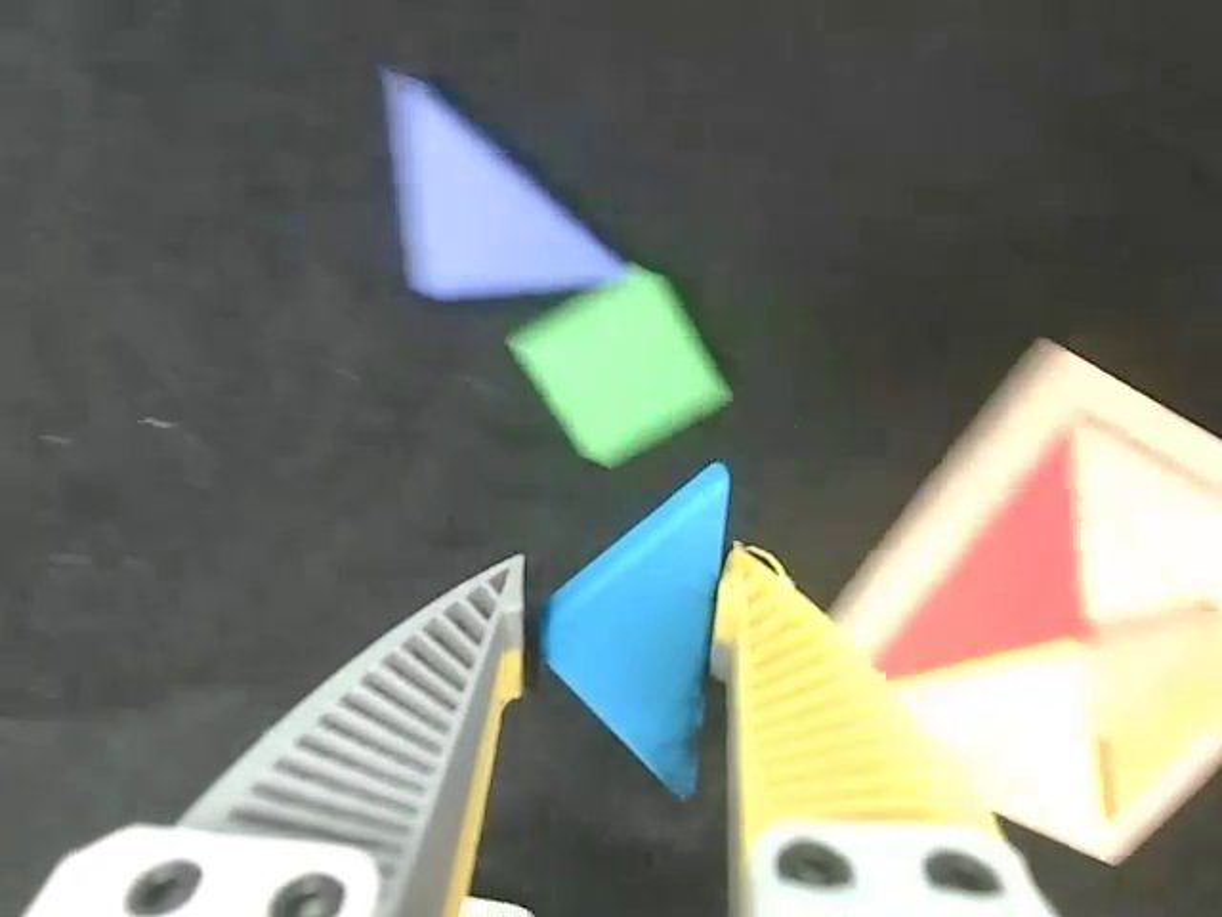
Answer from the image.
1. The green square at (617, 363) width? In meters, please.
0.040 meters
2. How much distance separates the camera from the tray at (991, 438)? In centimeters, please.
21.7 centimeters
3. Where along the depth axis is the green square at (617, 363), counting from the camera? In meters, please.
0.208 meters
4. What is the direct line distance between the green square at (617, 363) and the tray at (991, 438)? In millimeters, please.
95 millimeters
